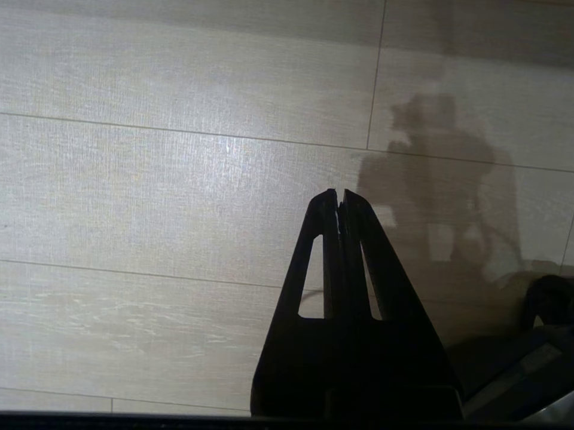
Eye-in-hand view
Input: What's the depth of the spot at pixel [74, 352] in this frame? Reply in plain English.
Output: 56.5 cm, roughly.
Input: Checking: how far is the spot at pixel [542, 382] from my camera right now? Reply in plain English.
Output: It's about 30.3 cm away.
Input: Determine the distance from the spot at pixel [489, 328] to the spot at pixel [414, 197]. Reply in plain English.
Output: About 21.9 cm.
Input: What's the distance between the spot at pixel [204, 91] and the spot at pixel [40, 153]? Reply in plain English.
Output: Close to 22.9 cm.
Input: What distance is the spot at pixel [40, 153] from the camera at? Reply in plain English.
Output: The depth is 51.1 cm.
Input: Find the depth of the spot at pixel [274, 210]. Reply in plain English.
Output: Looks like 51.0 cm.
